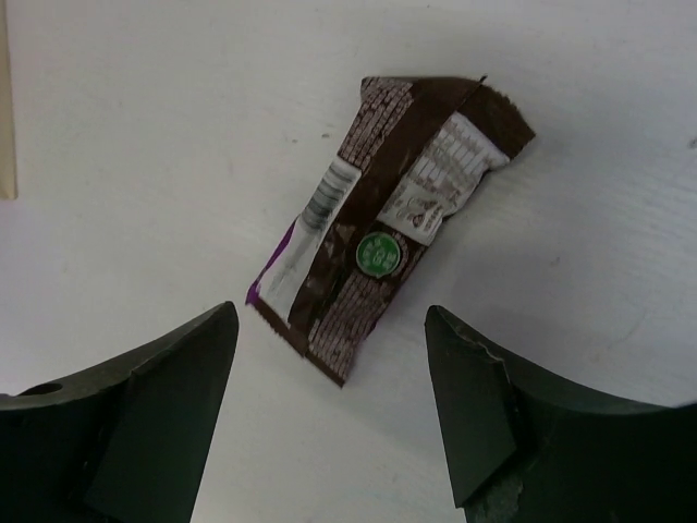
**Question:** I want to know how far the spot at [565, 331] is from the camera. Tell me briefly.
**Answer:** The estimated depth of the spot at [565, 331] from the camera is 15 centimeters.

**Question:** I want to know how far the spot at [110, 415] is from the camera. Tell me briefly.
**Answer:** The estimated depth of the spot at [110, 415] from the camera is 7 centimeters.

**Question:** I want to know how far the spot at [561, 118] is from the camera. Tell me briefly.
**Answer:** The estimated depth of the spot at [561, 118] from the camera is 13 centimeters.

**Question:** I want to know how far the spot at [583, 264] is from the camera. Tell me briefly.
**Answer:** The estimated depth of the spot at [583, 264] from the camera is 14 centimeters.

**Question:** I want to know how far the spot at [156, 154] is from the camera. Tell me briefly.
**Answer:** The estimated depth of the spot at [156, 154] from the camera is 22 centimeters.

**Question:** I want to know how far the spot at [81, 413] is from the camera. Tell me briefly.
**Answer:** The estimated depth of the spot at [81, 413] from the camera is 6 centimeters.

